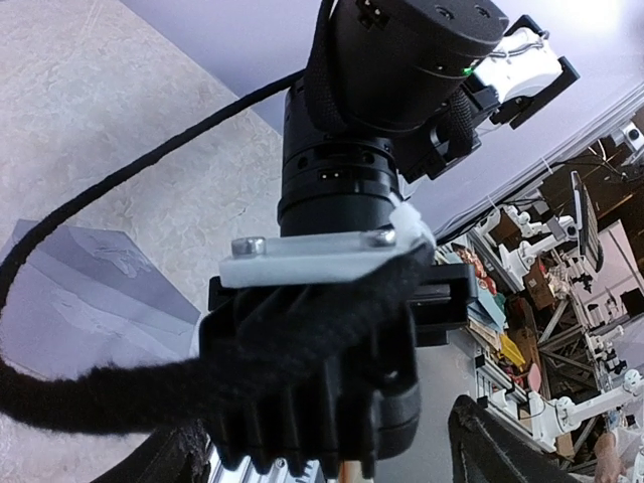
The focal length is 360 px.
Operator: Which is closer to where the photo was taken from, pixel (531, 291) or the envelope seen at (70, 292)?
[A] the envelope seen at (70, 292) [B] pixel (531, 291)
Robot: [A] the envelope seen at (70, 292)
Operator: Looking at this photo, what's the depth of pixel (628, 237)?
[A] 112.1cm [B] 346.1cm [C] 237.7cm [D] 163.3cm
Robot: [B] 346.1cm
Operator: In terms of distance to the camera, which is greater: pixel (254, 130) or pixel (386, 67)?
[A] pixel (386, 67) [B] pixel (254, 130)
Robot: [B] pixel (254, 130)
